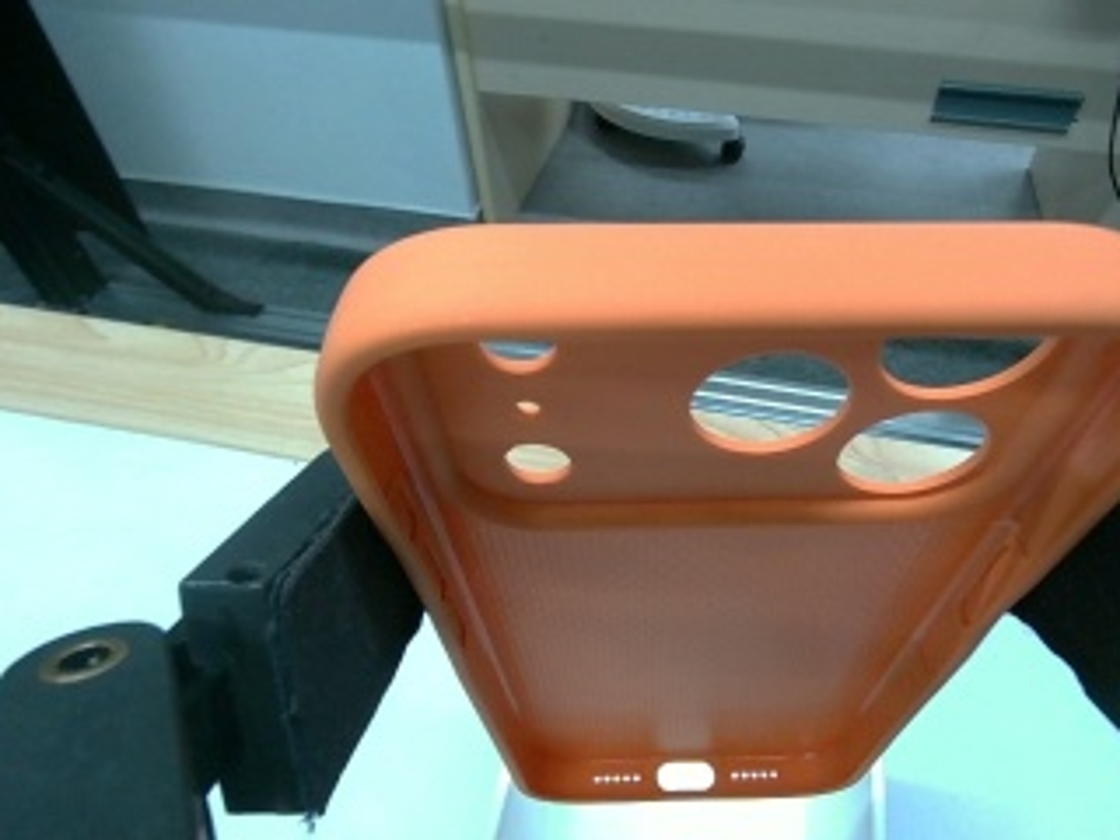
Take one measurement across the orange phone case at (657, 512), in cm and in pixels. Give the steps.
Physical size ~ 7.0 cm
Opposite edges: (369, 512), (1104, 512)
Apparent size = 1104 - 369 = 735 px
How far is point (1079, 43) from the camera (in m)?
1.102
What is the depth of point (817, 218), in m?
1.629
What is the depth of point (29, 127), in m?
1.269
